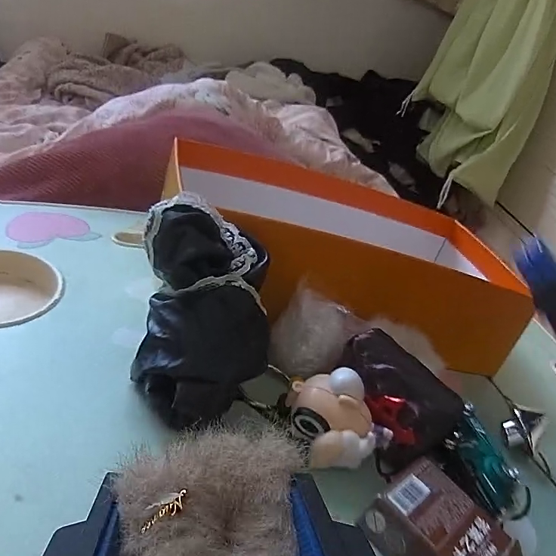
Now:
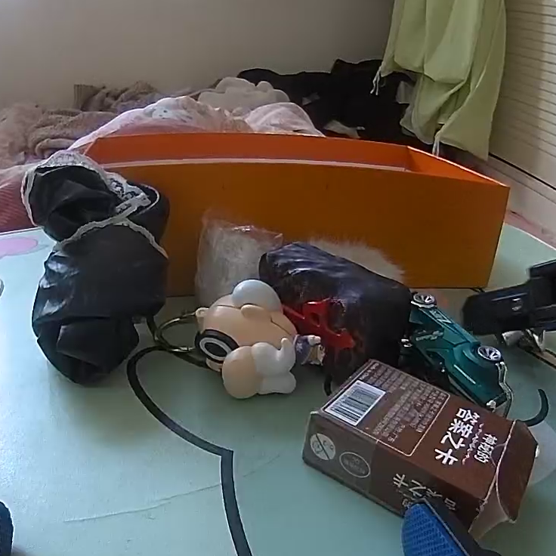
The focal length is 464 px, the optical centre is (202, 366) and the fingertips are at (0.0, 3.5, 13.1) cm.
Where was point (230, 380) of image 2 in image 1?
[316, 455]
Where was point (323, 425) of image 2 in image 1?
[382, 508]
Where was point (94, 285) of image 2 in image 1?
[209, 347]
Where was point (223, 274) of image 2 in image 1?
[304, 340]
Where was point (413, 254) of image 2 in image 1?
[450, 342]
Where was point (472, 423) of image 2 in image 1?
[483, 532]
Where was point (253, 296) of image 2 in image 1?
[349, 387]
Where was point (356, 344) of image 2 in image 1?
[416, 442]
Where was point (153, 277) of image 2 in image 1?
[265, 348]
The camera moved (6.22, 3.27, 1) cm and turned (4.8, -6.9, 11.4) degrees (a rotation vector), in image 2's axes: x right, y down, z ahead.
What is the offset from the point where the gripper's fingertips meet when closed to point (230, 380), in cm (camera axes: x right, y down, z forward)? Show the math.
Same point in image 1: (316, 455)
Lens distortion: small
With the camera's turn undone = (316, 455) rotated by (-4.8, 6.9, -11.4) degrees = (400, 469)
Shift in x = 400 − 230 = 170 px
Pixels from centre = 400 − 202 = 198 px
Depth = (focal length × move right − pixels from centre × move ahead) ÷ shift = (464 × 6.22 − 198 × 1) ÷ 170 = (2886.08 − 198) ÷ 170 = 2688.08 ÷ 170 = 15.8 cm
Right of the camera = (x − centre x) × depth ÷ focal length = (230 − 202) × 15.8 ÷ 464 = 1.0 cm
Down from the camera = (y − centre y) × depth ÷ focal length = (380 − 366) × 15.8 ÷ 464 = 0.5 cm
From the fingertips = (right, down, depth) − fingertips = (1.0, 0.5, 15.8) − (0.0, 3.5, 13.1) = (1.0, -3.0, 2.7) cm
Is that point where the fingertips would close? no
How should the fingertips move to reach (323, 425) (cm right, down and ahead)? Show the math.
Same point in image 1: (382, 508)
Lens distortion: too large to triangulate
Estimated depth ≈ 12.4 cm
Right of the camera = (x − centre x) × depth ÷ focal length = (323 − 202) × 12.4 ÷ 464 = 3.2 cm
Down from the camera = (y − centre y) × depth ÷ focal length = (425 − 366) × 12.4 ÷ 464 = 1.6 cm
From the fingertips = (right, down, depth) − fingertips = (3.2, 1.6, 12.4) − (0.0, 3.5, 13.1) = (3.2, -1.9, -0.7) cm
Is that point where the fingertips would close? no
